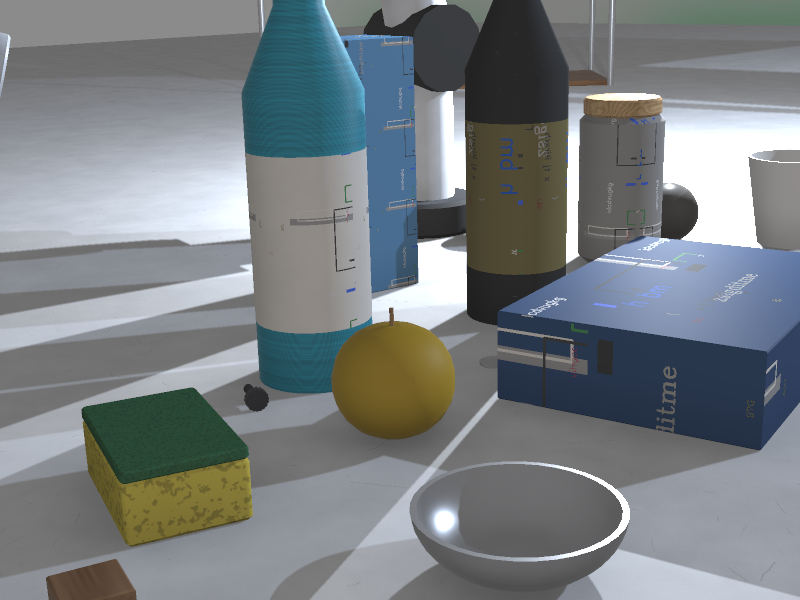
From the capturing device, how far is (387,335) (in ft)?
2.004

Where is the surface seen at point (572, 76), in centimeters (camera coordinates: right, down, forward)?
(42.5, -55.1, 274.4)

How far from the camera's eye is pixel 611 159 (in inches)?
37.84

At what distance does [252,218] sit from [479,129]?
197 mm

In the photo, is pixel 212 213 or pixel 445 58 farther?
pixel 212 213

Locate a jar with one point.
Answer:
(619, 171)

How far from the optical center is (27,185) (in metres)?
1.488

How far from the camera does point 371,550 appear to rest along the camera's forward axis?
1.670 feet

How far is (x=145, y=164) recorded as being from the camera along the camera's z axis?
5.371 ft

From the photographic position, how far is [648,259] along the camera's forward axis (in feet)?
2.572

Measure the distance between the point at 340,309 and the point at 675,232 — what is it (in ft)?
1.549

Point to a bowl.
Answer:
(519, 524)

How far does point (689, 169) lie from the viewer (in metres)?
1.472

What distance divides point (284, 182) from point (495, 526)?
0.259 metres

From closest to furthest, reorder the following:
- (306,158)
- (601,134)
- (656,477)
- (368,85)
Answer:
(656,477)
(306,158)
(368,85)
(601,134)

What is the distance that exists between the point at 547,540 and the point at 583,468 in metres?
0.090

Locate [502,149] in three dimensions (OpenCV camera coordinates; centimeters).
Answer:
(7.3, -10.7, 79.5)

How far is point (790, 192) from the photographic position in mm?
1016

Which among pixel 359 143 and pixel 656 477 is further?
pixel 359 143
